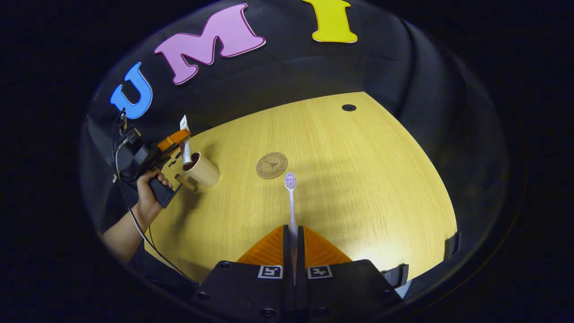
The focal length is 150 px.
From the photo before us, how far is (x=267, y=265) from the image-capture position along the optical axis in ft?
0.220

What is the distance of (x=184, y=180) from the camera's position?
1.212 feet

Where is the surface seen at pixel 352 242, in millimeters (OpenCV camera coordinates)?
(124, 167, 221)

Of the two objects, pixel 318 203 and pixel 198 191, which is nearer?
pixel 318 203

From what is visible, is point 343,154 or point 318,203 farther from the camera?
point 343,154

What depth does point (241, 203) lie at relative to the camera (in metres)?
0.345

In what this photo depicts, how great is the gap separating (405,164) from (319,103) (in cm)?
41.6

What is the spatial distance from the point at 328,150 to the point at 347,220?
0.209m

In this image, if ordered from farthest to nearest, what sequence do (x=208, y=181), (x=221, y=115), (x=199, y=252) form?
(x=221, y=115) > (x=208, y=181) > (x=199, y=252)

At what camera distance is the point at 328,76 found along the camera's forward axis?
440mm

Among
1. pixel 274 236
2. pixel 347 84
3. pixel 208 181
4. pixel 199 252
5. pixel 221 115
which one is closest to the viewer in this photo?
pixel 274 236

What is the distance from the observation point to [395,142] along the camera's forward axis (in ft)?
1.061

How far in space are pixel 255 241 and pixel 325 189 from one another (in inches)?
8.02

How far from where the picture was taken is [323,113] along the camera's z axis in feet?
1.580

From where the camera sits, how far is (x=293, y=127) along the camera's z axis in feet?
1.565

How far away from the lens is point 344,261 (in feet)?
0.235

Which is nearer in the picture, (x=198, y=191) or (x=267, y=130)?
(x=198, y=191)

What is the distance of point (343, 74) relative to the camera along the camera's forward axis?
426 mm

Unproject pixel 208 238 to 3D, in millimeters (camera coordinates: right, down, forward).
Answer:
(-211, 222, 296)

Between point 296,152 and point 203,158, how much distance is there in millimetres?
271

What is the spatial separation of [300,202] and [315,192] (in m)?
0.043

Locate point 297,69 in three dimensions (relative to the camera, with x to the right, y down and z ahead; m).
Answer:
(0.036, -0.388, 0.406)

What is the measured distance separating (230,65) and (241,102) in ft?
0.634
